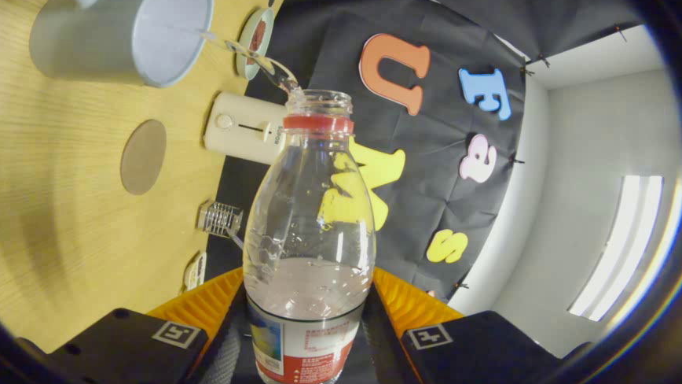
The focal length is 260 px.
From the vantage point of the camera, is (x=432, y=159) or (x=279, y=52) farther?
(x=432, y=159)

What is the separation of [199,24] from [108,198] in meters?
0.215

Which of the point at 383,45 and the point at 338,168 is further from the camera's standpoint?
the point at 383,45

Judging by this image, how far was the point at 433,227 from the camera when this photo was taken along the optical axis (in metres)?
1.139

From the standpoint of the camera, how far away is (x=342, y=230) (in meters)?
0.099

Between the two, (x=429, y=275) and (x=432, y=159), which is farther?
(x=429, y=275)

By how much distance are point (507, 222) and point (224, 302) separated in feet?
5.713

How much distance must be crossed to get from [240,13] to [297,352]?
1.768 feet

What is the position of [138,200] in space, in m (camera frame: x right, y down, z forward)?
(-0.249, 0.019, 0.250)

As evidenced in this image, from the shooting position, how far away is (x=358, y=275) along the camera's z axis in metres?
0.103

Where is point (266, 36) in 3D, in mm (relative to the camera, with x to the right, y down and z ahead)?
(-172, -438, 507)

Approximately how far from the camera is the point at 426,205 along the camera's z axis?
108.6 centimetres

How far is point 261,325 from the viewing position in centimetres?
9.9

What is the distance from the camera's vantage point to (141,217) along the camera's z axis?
0.266 meters

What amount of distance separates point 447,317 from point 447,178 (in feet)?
3.571

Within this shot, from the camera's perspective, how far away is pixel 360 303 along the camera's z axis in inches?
4.24

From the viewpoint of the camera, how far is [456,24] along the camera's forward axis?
0.823m
